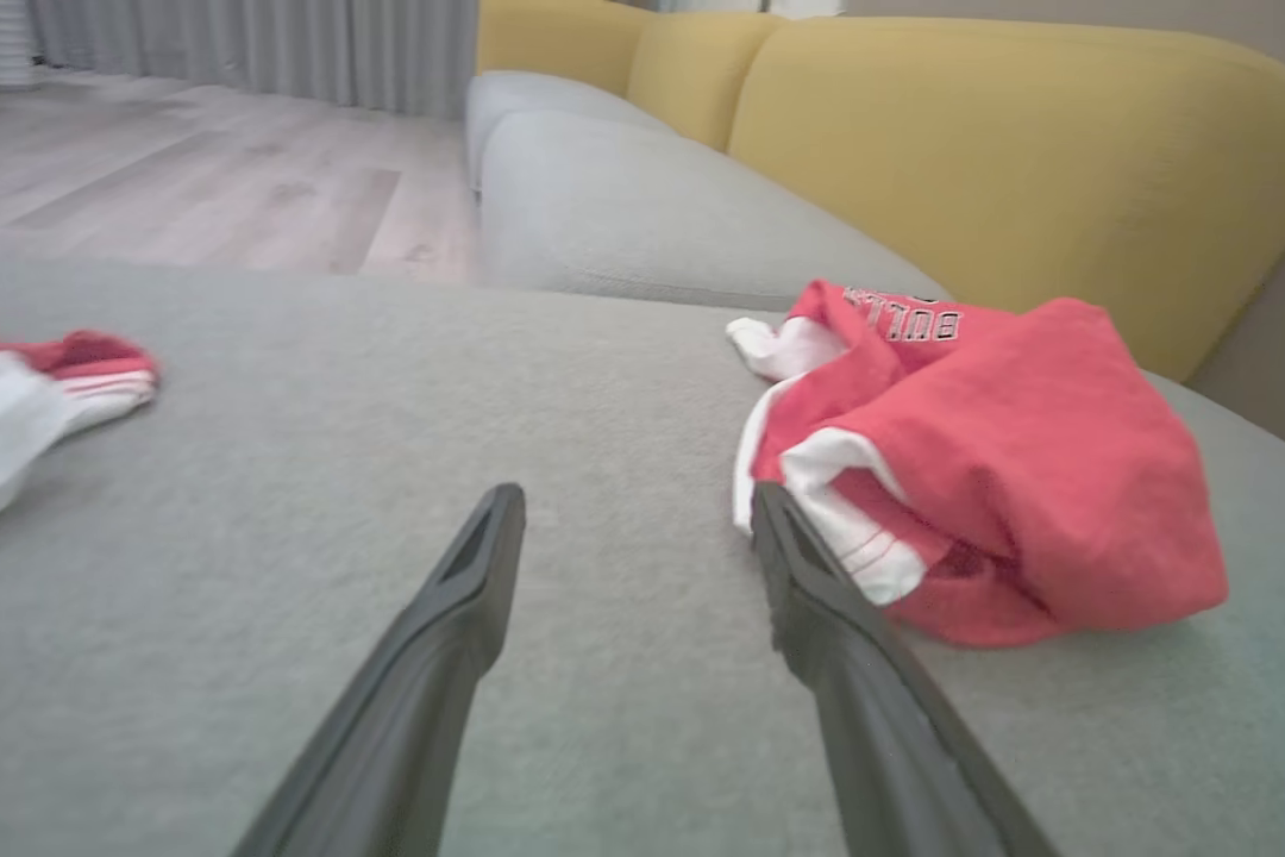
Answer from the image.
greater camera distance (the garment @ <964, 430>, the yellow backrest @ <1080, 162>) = The yellow backrest
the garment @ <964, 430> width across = 6.5 inches
